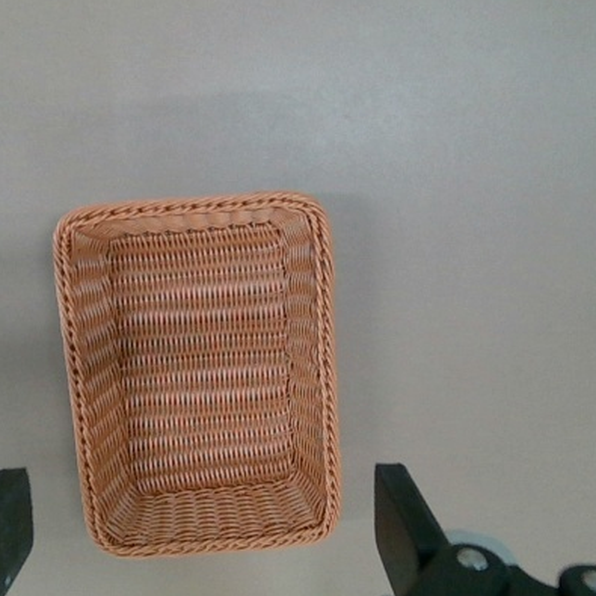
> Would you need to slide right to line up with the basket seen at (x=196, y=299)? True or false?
False.
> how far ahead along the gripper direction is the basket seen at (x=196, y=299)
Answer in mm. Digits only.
411
